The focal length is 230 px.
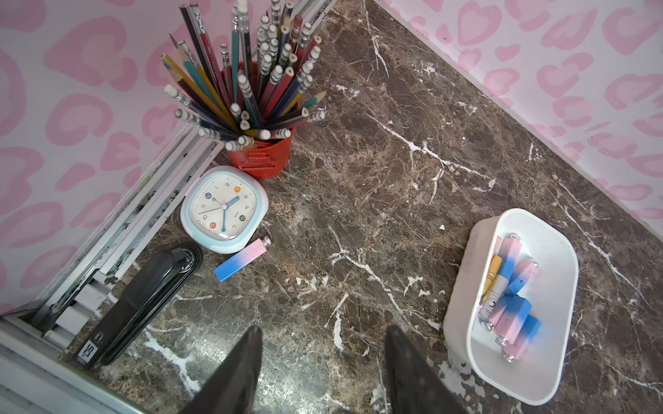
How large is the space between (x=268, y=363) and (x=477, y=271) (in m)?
0.325

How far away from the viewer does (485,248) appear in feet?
1.158

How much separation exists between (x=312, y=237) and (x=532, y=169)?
47.3 centimetres

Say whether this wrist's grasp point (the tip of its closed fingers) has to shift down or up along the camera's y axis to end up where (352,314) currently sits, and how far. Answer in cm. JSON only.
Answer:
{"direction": "down", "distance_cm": 10.2}

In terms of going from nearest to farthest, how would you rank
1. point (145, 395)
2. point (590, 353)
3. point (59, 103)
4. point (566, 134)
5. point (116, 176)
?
1. point (59, 103)
2. point (145, 395)
3. point (116, 176)
4. point (590, 353)
5. point (566, 134)

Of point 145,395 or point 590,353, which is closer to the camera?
point 145,395

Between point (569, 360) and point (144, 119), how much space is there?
30.88 inches

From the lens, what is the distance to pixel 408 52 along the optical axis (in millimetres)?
450

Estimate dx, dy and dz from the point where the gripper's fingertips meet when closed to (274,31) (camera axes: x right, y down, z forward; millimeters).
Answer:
(-39, -180, 87)

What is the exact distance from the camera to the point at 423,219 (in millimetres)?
400

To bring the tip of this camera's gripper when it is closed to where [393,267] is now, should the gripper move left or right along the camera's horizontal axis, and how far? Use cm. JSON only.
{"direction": "right", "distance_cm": 11.2}

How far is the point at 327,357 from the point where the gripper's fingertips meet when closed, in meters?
0.280

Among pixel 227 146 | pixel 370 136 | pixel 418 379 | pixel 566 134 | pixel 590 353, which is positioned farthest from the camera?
pixel 566 134

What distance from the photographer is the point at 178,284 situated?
298mm

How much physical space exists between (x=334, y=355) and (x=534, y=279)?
0.381m

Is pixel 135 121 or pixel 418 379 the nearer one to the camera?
pixel 418 379

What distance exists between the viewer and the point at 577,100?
1.426ft

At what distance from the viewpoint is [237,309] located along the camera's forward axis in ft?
1.035

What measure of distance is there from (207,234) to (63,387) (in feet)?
0.736

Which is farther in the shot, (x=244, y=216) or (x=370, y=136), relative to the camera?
(x=370, y=136)

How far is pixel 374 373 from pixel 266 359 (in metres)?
0.160

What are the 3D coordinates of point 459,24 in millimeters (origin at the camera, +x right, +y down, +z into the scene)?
(258, -325, 441)

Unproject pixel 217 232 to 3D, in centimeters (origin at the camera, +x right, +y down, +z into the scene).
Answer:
(-13.3, 3.0, 29.1)

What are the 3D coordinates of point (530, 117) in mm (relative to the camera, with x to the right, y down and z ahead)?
(440, -177, 493)

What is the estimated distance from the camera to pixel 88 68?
21.7 cm

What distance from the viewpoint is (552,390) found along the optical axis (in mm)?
327

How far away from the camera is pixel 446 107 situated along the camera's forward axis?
1.474 feet
